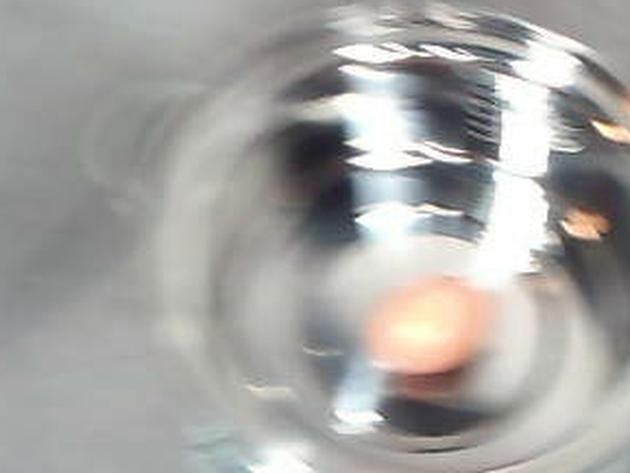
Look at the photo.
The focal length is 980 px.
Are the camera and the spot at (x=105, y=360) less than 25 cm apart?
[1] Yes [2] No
[2] No
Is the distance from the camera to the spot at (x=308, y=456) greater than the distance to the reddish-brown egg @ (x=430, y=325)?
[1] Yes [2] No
[2] No
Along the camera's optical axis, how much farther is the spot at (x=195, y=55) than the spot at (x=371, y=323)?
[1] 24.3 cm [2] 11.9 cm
[2] 11.9 cm
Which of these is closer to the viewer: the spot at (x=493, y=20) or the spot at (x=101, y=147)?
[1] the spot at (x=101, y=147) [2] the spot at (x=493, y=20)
[2] the spot at (x=493, y=20)
